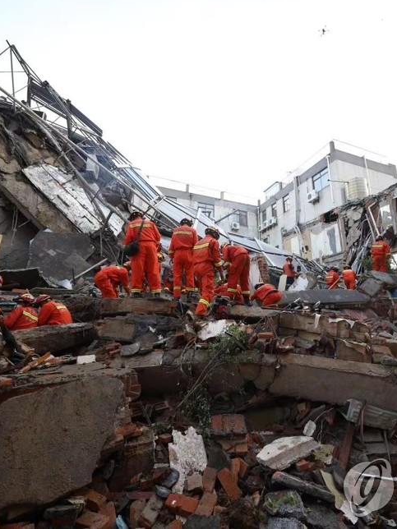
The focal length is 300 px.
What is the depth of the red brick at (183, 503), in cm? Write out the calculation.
Opposite edges: (165, 500), (196, 508)
Real span ≈ 25.7 cm
Span in pixels = √((196 - 165)² + (508 - 500)²) = 32 px
Distance from the camera = focal length · real span / span in pixels = 300 · 25.7 / 32 = 240.9 cm
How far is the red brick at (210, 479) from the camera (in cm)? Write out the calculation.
Opposite edges: (210, 467), (207, 492)
Real span ≈ 22.5 cm
Span in pixels = √((210 - 207)² + (492 - 467)²) = 25 px
Distance from the camera = focal length · real span / span in pixels = 300 · 22.5 / 25 = 270.0 cm
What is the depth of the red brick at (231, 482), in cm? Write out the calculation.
Opposite edges: (223, 468), (237, 499)
Real span ≈ 30.3 cm
Span in pixels = √((237 - 223)² + (499 - 468)²) = 34 px
Distance from the camera = focal length · real span / span in pixels = 300 · 30.3 / 34 = 267.4 cm
